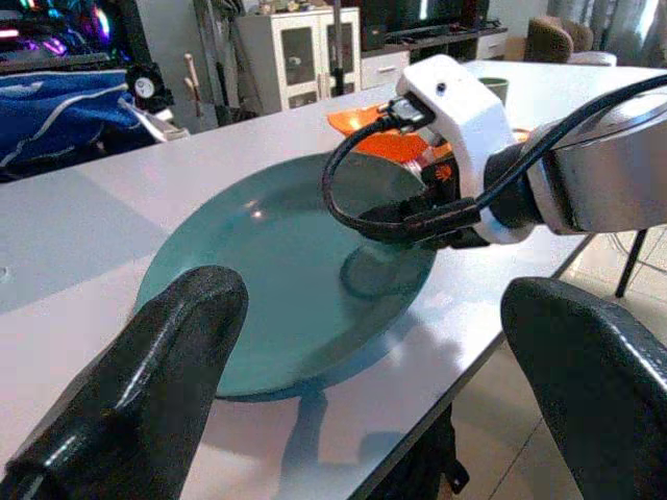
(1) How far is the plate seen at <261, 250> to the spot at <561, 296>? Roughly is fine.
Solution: approximately 0.26 m
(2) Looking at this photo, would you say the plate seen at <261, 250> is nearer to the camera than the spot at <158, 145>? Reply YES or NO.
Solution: YES
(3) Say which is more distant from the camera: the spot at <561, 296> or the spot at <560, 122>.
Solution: the spot at <560, 122>
